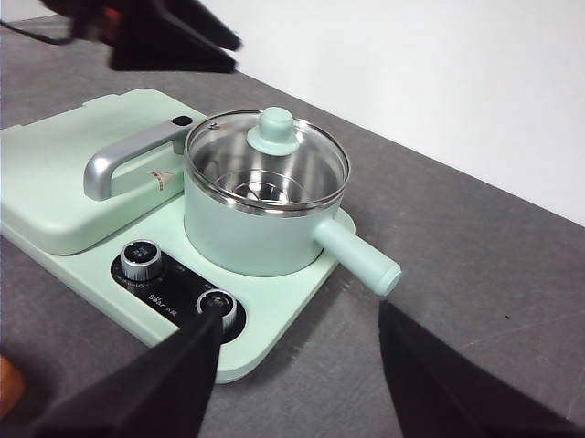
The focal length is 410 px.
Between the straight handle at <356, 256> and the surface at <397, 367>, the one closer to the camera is the surface at <397, 367>.
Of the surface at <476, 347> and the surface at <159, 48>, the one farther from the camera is the surface at <476, 347>.
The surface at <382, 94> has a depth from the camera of 0.749m.
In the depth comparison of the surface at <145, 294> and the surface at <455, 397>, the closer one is the surface at <455, 397>.
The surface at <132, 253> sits 0.357m from the camera.
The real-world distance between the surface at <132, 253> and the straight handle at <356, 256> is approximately 0.193m.
